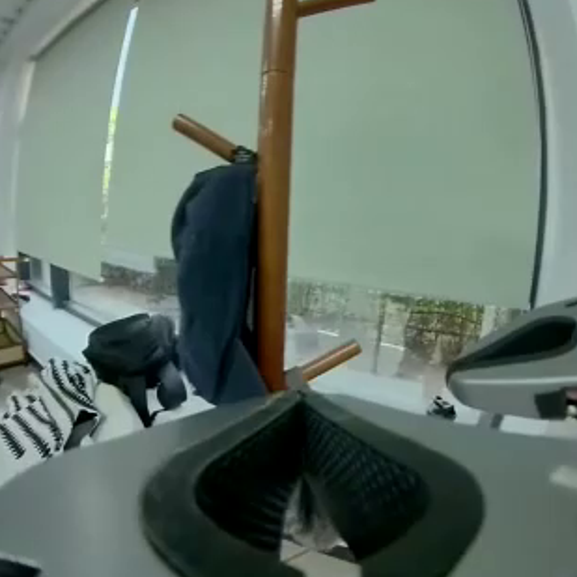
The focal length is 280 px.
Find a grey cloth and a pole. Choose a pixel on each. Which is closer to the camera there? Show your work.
Grey cloth: pixel (215, 213), depth ≈ 21.3 cm
Pole: pixel (273, 286), depth ≈ 25.2 cm
Compare the depths: 21.3 < 25.2
Answer: grey cloth
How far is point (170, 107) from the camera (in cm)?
105.5
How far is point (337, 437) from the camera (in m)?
0.079
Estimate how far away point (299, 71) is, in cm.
82.4
